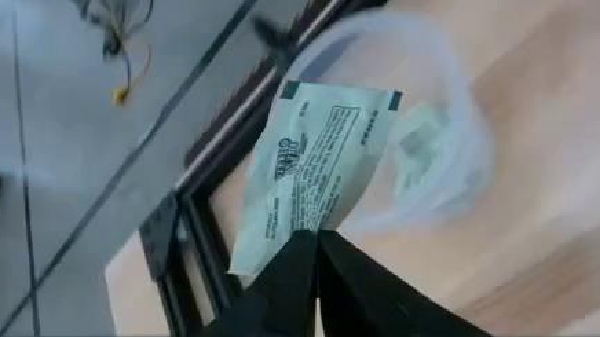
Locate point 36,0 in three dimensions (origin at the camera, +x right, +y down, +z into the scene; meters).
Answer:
(-2.136, -1.360, 3.499)

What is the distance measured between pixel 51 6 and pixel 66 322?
2420mm

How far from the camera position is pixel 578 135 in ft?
0.749

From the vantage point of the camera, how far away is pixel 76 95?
106.30 inches

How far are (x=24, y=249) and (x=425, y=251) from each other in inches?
119.23

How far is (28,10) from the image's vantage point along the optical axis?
11.786 feet

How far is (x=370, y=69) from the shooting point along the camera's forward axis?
0.321 m

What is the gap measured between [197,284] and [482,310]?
226mm

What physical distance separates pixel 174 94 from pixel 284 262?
2012 mm

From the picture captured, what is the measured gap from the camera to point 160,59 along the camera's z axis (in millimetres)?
2136

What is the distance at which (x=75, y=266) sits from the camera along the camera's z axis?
2.203 m

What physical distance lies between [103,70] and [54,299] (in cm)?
128.9

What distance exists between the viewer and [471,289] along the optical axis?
24.3 centimetres

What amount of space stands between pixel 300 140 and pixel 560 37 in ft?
0.646

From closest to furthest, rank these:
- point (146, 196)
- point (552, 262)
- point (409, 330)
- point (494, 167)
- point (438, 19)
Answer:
1. point (409, 330)
2. point (552, 262)
3. point (494, 167)
4. point (438, 19)
5. point (146, 196)

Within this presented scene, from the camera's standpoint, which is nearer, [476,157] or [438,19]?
[476,157]

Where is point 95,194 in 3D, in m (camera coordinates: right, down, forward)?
(-1.049, 0.134, 2.230)

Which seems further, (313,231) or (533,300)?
(533,300)

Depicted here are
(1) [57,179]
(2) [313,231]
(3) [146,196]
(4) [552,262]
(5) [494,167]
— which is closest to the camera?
(2) [313,231]

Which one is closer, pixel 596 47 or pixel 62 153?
pixel 596 47

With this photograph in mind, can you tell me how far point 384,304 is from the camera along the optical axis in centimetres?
6.9

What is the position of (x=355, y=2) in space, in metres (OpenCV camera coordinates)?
(0.041, -0.122, 0.331)

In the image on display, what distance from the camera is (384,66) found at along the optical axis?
1.031 feet
